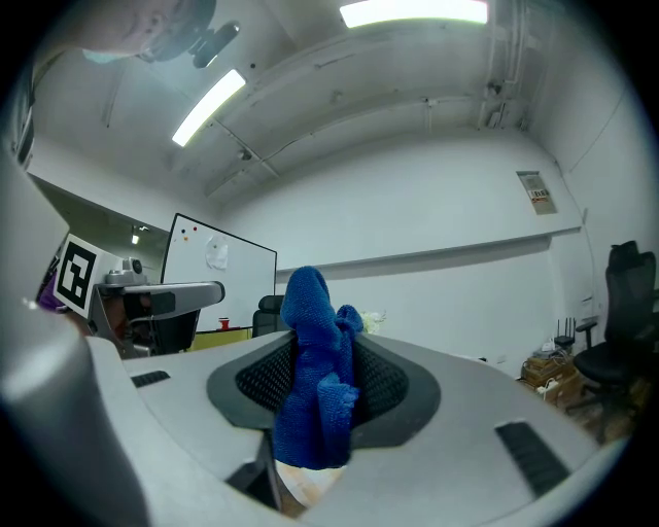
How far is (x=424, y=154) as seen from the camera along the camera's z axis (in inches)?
55.74

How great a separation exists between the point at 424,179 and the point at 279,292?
2211 millimetres

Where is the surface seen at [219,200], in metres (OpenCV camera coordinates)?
(-2.329, -1.249, 2.847)

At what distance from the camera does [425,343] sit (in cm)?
116.5

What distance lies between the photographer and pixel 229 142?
5.867ft

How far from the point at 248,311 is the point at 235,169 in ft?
7.81

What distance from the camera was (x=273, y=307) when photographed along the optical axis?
1.39m

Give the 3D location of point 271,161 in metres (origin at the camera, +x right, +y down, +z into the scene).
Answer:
(-0.870, -1.502, 2.099)

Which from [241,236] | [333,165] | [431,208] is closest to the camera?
[431,208]

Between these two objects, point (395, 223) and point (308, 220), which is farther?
point (308, 220)

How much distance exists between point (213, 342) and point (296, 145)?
8.820 feet

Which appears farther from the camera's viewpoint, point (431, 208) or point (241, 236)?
point (241, 236)

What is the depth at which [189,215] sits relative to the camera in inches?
91.32

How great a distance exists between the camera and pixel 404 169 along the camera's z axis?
1.49 m

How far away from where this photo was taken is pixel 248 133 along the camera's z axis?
1.73 metres

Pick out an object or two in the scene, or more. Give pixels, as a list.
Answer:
- fuzzy blue cloth (315,391)

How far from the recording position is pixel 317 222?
1817 mm

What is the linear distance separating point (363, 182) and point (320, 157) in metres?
0.91
